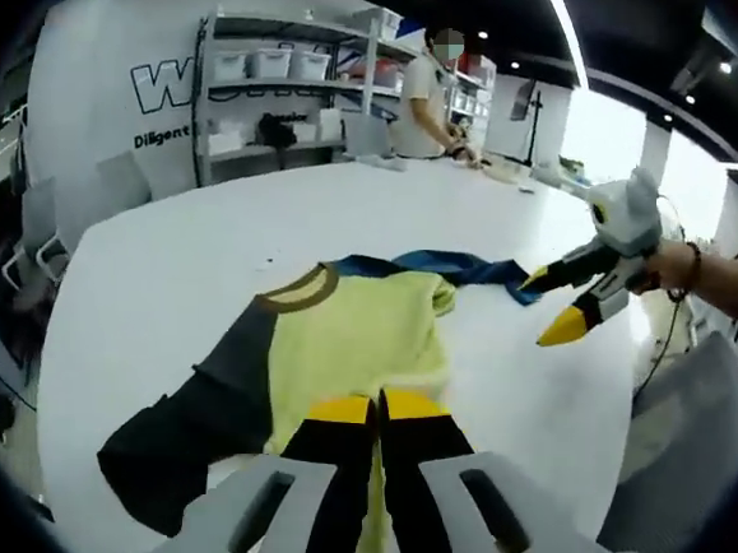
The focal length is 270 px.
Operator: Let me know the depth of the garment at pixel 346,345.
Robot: about 0.30 metres
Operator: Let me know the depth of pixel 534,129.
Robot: about 1.66 metres
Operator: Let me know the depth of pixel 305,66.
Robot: about 1.63 metres
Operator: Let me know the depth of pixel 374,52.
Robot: about 1.90 metres
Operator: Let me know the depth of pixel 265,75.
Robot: about 1.48 metres
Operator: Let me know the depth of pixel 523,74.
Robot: about 3.80 metres
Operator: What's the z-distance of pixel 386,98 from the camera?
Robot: about 2.91 metres
